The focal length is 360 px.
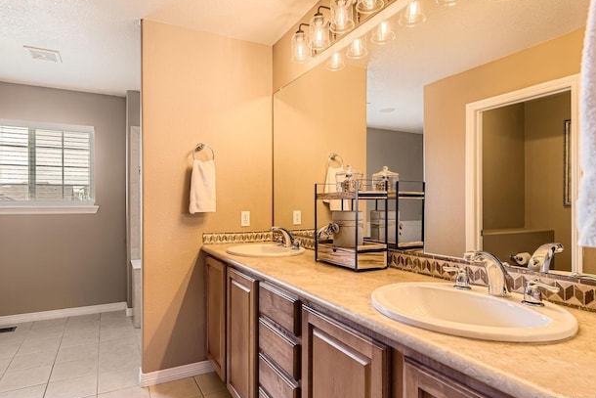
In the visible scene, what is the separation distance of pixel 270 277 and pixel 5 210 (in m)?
3.26

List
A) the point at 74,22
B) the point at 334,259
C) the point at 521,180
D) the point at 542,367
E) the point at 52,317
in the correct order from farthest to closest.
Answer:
the point at 52,317 → the point at 74,22 → the point at 334,259 → the point at 521,180 → the point at 542,367

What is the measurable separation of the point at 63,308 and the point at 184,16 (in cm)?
312

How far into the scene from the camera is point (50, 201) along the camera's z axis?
145 inches

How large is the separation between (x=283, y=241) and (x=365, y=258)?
0.96m

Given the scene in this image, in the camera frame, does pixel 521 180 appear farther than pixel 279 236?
No

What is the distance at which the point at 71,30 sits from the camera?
8.05 feet

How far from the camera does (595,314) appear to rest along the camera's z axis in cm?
98

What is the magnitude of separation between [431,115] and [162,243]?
180cm

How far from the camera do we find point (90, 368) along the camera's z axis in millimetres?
2545

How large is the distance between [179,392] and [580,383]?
2.22m

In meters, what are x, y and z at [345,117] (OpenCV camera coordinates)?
(0.27, -0.47, 2.09)

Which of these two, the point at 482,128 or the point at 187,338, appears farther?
the point at 187,338

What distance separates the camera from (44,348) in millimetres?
2877

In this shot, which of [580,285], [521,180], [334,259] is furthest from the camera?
[334,259]

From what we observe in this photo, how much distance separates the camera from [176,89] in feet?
8.00

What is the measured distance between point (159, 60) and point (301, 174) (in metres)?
1.20

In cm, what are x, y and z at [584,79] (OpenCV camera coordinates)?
(41, -17, 52)

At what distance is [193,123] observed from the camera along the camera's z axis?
8.17 ft

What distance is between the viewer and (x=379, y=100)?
1.80m

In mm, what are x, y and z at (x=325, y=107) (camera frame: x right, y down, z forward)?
(176, -579, 2287)

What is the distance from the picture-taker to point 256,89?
107 inches

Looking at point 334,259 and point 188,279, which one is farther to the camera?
point 188,279
